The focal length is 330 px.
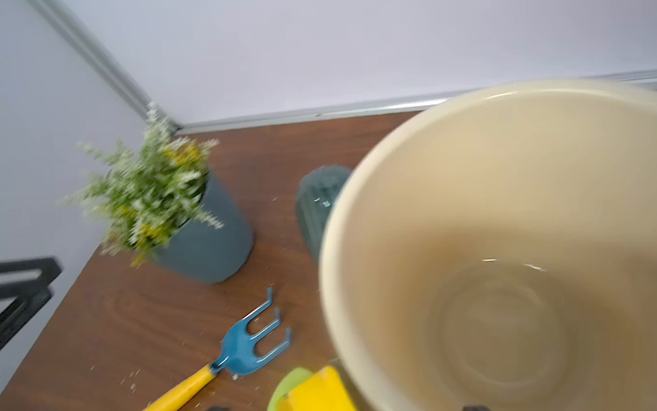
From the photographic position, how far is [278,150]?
614 mm

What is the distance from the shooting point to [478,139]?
0.815 feet

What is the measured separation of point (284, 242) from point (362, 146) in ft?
0.629

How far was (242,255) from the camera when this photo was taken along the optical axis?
46.9 centimetres

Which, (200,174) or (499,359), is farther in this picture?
(200,174)

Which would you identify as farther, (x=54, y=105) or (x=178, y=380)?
(x=54, y=105)

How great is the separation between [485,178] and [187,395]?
39.3cm

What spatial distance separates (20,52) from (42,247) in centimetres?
31.9

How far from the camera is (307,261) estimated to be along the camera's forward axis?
438 mm

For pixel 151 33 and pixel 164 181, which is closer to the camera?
pixel 164 181

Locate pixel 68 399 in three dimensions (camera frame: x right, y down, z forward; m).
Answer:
(-0.380, 0.265, 0.451)

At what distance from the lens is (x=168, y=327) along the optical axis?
0.462 m

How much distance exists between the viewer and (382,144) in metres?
0.249

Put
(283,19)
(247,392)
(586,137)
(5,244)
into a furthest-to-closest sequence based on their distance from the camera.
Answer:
(5,244) > (283,19) > (247,392) > (586,137)

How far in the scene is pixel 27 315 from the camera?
0.744 feet

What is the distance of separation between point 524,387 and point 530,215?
132mm

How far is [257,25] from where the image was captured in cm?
53.9

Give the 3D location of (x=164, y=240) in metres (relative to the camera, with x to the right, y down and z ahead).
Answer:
(-0.187, 0.038, 0.368)

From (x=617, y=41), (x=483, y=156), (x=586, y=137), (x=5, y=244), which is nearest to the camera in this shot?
(x=586, y=137)

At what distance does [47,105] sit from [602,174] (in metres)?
0.815

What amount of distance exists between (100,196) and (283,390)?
0.911 ft

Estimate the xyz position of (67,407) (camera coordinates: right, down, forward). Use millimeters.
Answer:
(-376, 272, 442)

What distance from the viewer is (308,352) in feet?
1.188
